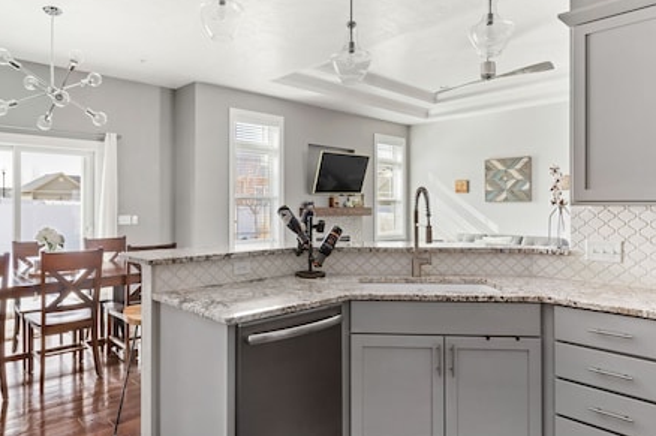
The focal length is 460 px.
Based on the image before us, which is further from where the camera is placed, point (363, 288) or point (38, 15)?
point (38, 15)

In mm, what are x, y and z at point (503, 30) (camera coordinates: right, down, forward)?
(898, -971, 2463)

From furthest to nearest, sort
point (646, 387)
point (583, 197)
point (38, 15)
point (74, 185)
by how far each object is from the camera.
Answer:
point (74, 185), point (38, 15), point (583, 197), point (646, 387)

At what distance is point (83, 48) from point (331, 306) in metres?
3.96

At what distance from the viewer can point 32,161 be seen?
16.1 ft

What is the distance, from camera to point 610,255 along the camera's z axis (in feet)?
8.69

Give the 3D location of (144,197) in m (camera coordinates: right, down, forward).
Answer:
(-2.38, -0.27, 5.79)

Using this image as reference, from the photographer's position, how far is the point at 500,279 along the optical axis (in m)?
2.79

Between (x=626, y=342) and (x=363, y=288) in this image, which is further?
(x=363, y=288)

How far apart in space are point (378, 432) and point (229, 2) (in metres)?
2.17

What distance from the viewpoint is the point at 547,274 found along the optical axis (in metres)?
2.80

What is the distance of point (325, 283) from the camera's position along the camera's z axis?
2.56 m

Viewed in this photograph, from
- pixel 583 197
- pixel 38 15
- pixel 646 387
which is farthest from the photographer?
pixel 38 15

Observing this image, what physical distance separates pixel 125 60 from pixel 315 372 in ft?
13.9

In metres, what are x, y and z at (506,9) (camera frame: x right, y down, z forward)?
(1.50, -1.77, 4.05)

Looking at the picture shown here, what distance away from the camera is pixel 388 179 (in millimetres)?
8670

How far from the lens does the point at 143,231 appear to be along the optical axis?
5.78 meters

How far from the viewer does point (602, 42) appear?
232 centimetres

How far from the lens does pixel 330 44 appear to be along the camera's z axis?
179 inches

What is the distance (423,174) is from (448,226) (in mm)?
1082

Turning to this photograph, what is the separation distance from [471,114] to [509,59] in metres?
2.29

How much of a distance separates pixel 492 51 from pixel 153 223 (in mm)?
4707

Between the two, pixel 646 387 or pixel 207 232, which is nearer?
pixel 646 387
